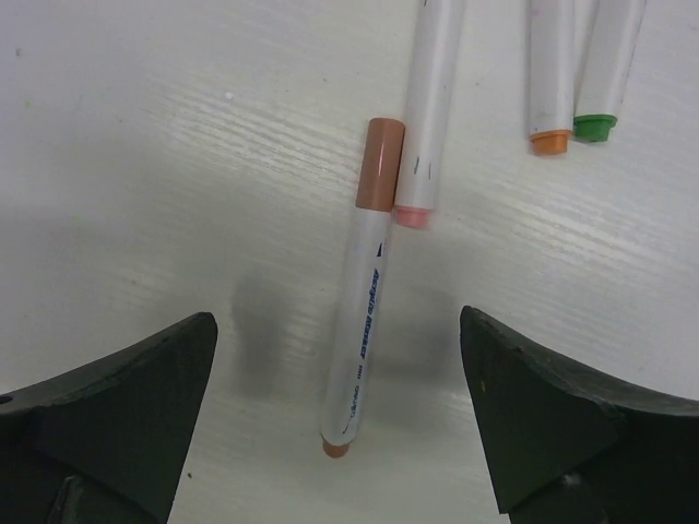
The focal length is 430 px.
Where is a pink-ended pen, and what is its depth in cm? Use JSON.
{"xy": [431, 108], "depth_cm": 14.0}
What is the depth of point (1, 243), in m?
0.17
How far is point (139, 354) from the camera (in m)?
0.10
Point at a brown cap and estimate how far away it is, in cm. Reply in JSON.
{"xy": [380, 164], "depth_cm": 14.4}
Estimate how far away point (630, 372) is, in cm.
15.5
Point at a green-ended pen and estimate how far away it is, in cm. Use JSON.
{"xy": [601, 66], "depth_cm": 13.4}
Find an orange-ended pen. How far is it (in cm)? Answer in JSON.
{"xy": [553, 76], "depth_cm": 13.6}
